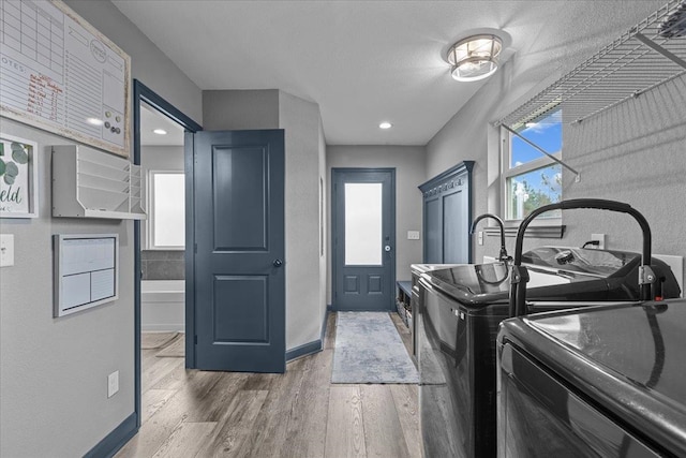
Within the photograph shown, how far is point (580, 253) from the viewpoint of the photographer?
50.9 inches

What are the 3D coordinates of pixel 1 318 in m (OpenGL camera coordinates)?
(-1.31, -0.34, -1.29)

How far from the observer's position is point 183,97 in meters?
2.71

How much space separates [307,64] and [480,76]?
1256mm

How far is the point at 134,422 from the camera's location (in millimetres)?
2055

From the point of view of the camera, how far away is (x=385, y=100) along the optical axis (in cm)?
325

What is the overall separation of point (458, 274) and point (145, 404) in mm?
2408

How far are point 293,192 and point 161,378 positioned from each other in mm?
1939

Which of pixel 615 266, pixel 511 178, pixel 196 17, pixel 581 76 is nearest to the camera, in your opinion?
pixel 615 266

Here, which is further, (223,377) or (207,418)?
(223,377)

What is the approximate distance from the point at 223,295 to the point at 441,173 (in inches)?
109

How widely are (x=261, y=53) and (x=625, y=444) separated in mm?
2659

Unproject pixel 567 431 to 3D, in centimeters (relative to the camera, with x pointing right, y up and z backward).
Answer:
(31, -28, -47)

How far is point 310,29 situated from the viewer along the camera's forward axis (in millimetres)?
2082

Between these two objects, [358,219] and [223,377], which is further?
[358,219]

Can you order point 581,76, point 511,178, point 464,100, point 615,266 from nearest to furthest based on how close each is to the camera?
1. point 615,266
2. point 581,76
3. point 511,178
4. point 464,100

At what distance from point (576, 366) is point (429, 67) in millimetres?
2549

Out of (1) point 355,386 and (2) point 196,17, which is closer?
(2) point 196,17

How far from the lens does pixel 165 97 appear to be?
96.4 inches

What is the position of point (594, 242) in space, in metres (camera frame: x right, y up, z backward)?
(1.14, -0.06, -1.53)

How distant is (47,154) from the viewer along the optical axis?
1498mm

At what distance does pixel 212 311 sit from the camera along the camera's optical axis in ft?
9.64

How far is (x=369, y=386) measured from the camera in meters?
2.64
